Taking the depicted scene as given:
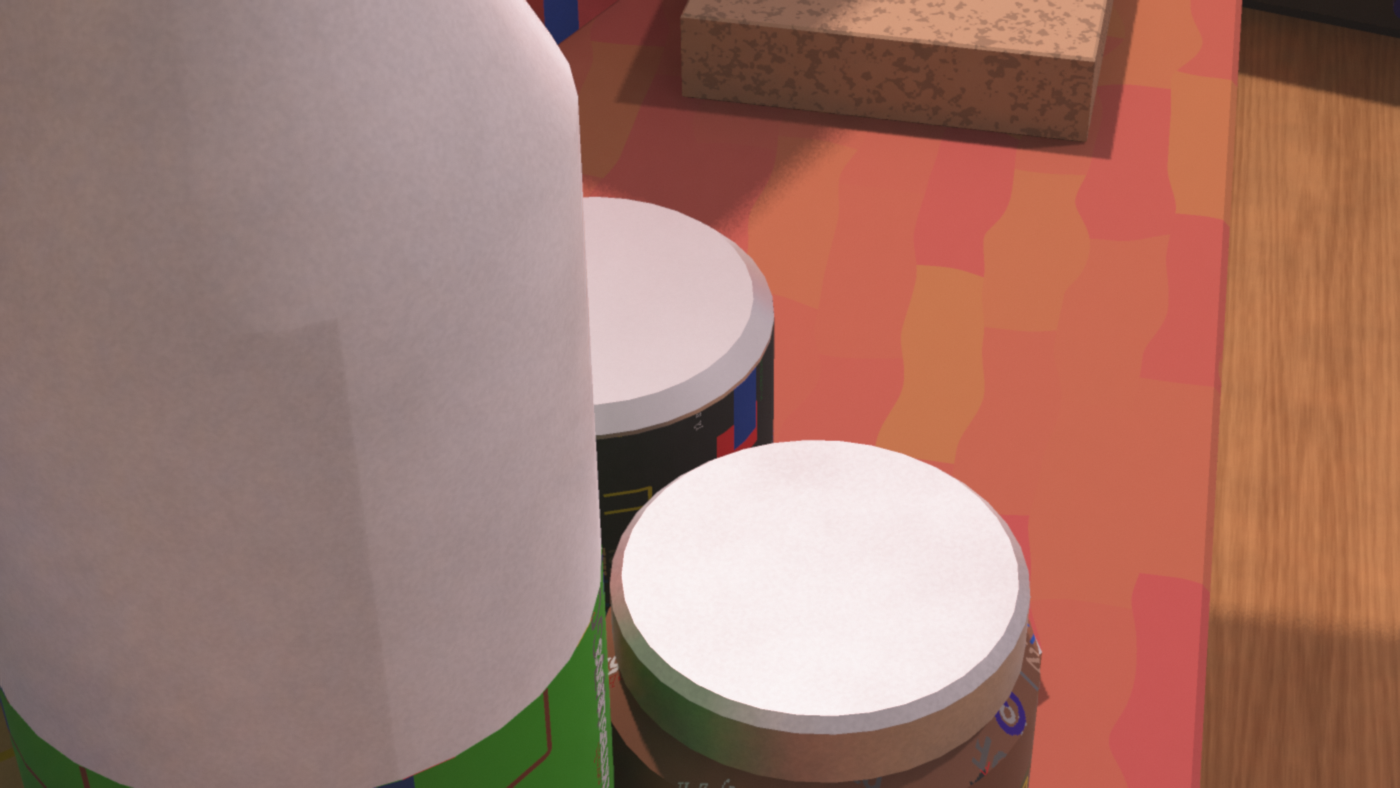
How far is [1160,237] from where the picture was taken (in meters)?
0.679

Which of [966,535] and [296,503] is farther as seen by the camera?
[966,535]

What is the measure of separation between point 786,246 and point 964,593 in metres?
0.288

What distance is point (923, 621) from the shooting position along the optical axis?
39.6 centimetres

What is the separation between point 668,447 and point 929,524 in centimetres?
6.7

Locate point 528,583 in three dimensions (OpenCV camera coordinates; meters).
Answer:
(-0.022, 0.025, 0.325)

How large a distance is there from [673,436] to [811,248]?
8.81 inches

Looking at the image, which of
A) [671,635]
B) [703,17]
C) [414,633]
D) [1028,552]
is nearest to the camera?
[414,633]

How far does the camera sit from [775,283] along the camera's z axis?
66.6 cm

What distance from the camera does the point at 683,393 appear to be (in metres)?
0.461

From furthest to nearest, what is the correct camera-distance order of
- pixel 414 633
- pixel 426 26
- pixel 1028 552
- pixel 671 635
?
pixel 1028 552
pixel 671 635
pixel 414 633
pixel 426 26

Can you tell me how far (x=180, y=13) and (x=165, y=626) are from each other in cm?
7.9

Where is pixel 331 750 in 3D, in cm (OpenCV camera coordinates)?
(-4.7, 4.6, 32.0)

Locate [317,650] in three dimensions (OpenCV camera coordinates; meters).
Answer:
(-0.047, 0.032, 0.308)

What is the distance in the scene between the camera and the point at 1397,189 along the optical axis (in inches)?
82.87

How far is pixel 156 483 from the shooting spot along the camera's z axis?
0.289 metres

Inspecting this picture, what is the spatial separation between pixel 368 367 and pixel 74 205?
0.037m

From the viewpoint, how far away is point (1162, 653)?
558 millimetres

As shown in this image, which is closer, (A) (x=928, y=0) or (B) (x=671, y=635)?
(B) (x=671, y=635)

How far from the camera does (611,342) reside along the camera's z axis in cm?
47.0

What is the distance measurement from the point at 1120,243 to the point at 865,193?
7.2cm

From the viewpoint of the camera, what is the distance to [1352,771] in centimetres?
160.7

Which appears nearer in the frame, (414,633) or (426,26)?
(426,26)
